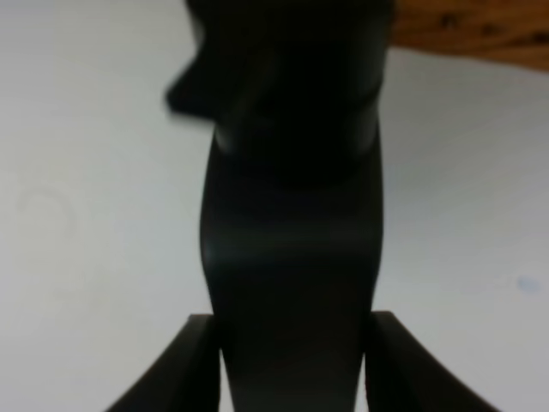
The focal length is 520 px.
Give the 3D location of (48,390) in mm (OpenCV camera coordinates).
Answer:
(-136, 110, 318)

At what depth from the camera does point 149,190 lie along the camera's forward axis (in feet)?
0.894

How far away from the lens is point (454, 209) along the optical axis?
25.5 cm

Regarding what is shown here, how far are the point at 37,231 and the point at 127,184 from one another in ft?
0.199

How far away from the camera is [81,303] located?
11.73 inches

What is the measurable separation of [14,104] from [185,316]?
0.143m

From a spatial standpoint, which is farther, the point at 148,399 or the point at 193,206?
the point at 193,206

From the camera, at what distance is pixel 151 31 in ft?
0.812

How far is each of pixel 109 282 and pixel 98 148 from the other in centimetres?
7.6

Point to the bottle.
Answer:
(292, 258)

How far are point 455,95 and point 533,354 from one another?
0.142 m

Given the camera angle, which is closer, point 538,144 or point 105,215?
point 538,144

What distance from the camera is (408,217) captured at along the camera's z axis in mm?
259

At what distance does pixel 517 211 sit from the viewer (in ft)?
0.824

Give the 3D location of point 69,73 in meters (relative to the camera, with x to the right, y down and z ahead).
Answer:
(-0.101, -0.068, 0.259)

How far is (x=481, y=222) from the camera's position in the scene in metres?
0.255

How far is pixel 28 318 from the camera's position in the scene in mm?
305

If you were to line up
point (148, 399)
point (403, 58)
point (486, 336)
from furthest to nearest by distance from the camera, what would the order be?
point (486, 336), point (403, 58), point (148, 399)
